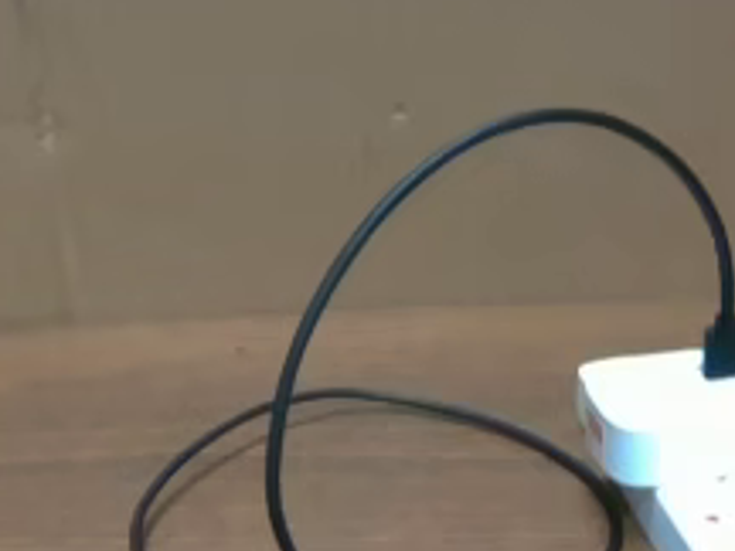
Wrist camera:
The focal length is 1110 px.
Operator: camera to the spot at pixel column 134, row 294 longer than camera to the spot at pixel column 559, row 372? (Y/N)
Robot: Y.
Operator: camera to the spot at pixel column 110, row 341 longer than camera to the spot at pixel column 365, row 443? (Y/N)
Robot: Y.
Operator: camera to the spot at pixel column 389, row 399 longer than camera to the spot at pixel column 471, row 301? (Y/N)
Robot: N.
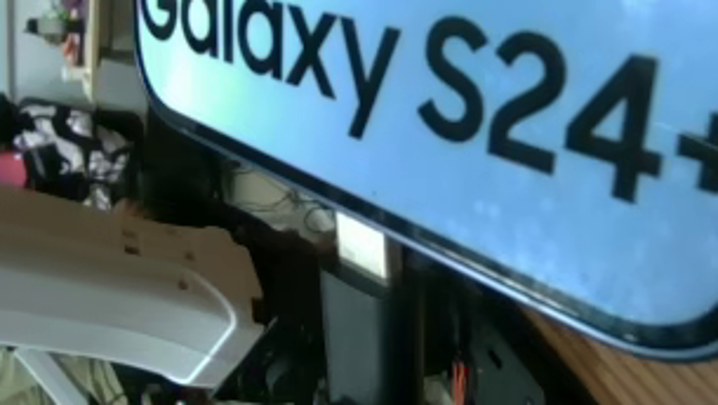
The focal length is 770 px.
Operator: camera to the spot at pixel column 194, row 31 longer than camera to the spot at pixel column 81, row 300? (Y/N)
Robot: N.
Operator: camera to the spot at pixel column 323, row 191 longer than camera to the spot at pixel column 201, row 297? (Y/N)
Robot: N.
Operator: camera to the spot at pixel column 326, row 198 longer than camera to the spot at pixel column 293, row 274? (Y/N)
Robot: N.
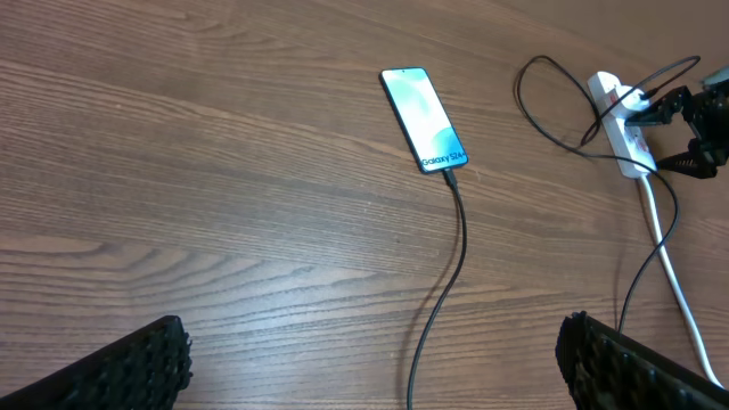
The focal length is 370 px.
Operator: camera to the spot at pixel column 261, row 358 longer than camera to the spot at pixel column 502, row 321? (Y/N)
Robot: N.
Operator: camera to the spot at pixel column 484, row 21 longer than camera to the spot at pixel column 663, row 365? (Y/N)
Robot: Y.
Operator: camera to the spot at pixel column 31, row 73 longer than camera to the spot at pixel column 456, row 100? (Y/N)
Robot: N.
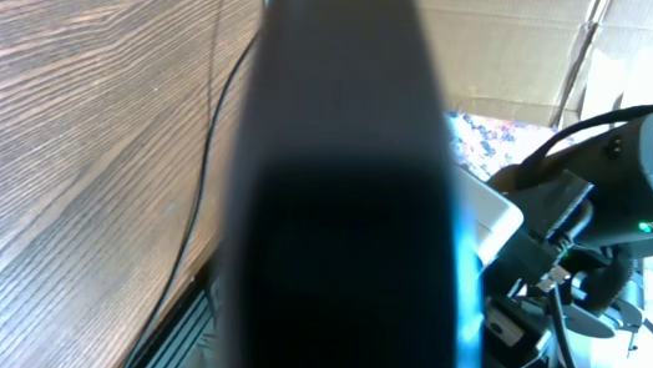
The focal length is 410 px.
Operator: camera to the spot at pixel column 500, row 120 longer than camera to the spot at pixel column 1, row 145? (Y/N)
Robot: Y.
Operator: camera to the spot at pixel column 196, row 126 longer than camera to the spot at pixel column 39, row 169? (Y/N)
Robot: Y.
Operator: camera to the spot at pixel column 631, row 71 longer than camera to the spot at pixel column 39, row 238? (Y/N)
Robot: Y.
